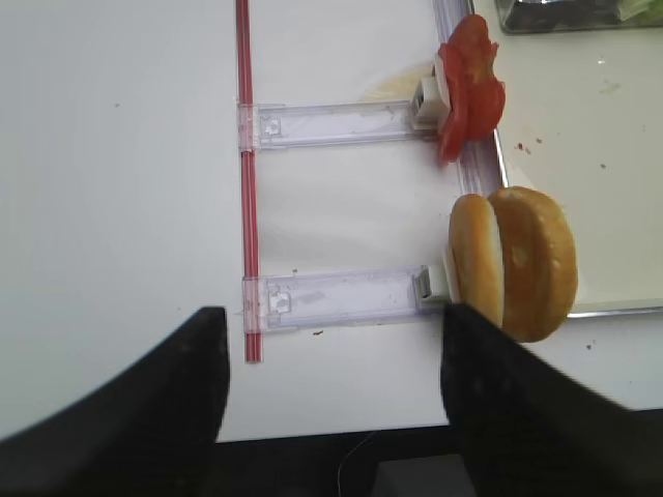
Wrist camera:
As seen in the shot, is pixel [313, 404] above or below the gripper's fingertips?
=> below
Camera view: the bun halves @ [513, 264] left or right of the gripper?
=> right
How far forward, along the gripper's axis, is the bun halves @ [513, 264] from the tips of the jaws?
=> 17.1 centimetres
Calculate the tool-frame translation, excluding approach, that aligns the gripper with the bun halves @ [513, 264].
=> 10.9 centimetres to the right, 6.4 centimetres down
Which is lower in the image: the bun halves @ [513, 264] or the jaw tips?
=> the jaw tips
